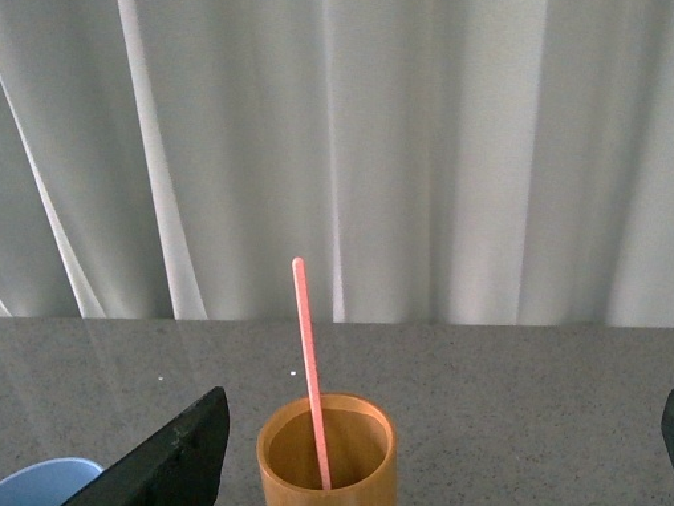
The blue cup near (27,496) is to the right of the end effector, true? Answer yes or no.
No
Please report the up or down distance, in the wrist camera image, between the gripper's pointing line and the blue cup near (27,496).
Looks like 8.1 inches down.
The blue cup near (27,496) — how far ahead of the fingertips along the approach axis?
Approx. 5.4 inches.
